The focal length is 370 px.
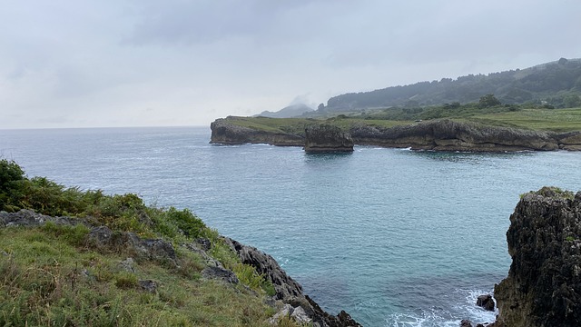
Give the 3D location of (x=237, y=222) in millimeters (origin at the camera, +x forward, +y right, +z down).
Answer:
(43781, -6268, 7018)

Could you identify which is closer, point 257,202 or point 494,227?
point 494,227

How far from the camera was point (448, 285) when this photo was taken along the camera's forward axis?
1152 inches

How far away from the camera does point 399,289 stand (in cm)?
2844

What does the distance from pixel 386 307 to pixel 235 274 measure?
15.0 metres

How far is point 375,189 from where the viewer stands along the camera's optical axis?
204 feet

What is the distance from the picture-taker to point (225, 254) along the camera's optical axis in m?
19.7

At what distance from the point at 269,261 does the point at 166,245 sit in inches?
425

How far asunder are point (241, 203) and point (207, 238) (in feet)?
104

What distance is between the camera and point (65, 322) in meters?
7.39

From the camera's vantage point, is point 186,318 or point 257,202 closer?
point 186,318

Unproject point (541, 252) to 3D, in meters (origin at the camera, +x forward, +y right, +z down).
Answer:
(19.41, 13.13, 4.63)

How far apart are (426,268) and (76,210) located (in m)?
27.1

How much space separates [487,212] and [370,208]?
1469 centimetres

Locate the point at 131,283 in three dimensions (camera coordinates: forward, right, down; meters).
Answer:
(10.77, -4.62, 3.49)

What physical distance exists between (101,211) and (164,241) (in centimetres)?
395

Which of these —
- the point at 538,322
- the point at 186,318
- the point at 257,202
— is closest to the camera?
the point at 186,318

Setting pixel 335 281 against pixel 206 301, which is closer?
pixel 206 301

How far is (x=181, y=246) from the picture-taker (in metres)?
17.1

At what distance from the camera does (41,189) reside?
17047mm

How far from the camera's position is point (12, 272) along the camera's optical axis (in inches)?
345

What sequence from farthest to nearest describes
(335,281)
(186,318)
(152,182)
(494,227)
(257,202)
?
(152,182) → (257,202) → (494,227) → (335,281) → (186,318)

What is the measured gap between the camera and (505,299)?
74.0 ft
